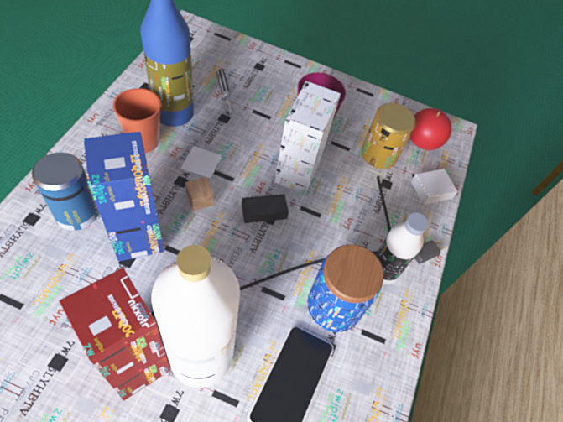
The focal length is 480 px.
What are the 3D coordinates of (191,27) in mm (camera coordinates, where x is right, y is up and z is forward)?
(-197, 405, 1057)

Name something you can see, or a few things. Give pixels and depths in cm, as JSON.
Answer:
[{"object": "bottle", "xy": [167, 48], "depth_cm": 75.0}, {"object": "can", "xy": [65, 190], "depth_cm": 67.6}, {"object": "cup", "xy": [139, 110], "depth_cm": 84.9}]

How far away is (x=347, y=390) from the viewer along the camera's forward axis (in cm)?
68.4

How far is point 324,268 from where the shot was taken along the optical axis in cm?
64.2

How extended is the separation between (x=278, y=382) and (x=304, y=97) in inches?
16.87

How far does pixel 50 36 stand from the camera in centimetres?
206.5

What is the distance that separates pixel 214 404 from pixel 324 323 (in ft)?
0.62

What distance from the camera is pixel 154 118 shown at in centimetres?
79.6

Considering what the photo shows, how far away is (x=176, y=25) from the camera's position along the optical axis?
2.421ft

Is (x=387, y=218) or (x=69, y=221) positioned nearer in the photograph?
(x=69, y=221)

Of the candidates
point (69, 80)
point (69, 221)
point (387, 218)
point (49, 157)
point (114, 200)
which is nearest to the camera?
point (114, 200)

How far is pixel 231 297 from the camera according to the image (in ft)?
1.57

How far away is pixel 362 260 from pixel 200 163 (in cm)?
36.5

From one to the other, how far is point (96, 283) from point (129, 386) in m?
0.18

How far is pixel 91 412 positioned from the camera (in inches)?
25.00

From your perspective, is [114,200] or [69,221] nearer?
[114,200]

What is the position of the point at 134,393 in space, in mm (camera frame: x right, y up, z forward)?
(-196, -245, 650)

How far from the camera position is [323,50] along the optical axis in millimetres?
2235
